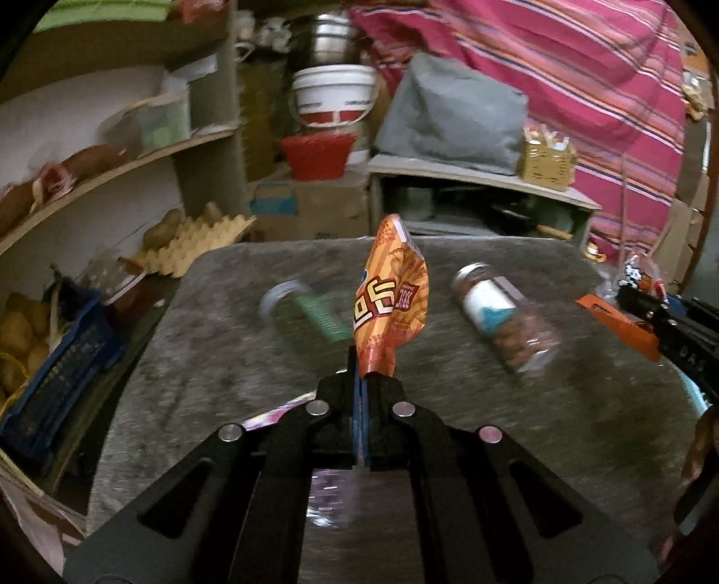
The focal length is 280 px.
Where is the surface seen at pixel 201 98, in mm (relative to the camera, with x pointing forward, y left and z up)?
(534, 429, 511)

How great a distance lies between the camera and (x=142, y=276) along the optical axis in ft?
1.369

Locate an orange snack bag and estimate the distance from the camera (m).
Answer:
[389, 301], 0.112 m

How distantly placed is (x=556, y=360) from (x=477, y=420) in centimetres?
12.7

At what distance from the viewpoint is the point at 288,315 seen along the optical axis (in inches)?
9.71

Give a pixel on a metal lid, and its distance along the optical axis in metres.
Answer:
(471, 271), 0.305 metres

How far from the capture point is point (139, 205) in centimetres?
56.4

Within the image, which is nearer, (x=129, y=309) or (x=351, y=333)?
(x=351, y=333)

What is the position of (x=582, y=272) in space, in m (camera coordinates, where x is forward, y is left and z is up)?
(0.376, -0.397, 0.026)

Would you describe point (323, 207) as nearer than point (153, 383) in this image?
No

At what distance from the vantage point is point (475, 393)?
0.226 metres

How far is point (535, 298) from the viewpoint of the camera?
0.331 meters

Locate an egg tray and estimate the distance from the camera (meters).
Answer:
[193,243], 0.616 meters

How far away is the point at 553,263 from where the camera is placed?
1.305 feet

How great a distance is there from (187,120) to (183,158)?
21.5cm

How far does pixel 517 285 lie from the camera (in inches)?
13.98

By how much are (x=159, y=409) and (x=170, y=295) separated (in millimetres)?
377

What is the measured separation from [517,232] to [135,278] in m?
1.026

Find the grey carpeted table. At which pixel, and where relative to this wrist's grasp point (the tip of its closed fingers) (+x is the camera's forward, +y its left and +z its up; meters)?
(216, 342), offset (0.148, 0.160, -0.028)

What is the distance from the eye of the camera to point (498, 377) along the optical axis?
0.781 feet
